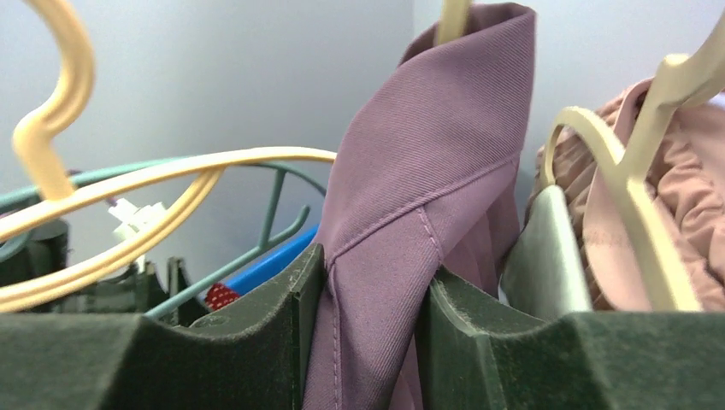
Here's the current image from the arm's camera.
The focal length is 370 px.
Prompt: From the camera's viewpoint, is the point at (x=234, y=312) closer in than the point at (x=221, y=256)? Answer yes or no.
Response: Yes.

Prompt: Tell me whether the point at (x=449, y=155) is closer to the camera than the point at (x=345, y=60). Answer yes or no.
Response: Yes.

Prompt: Camera-to-point at (x=352, y=243) range? I need it in millimeters.
Response: 108 mm.

Prompt: how far away is the point at (x=109, y=220) from the camera in this shot
I need it in millimeters.
Response: 559 mm.

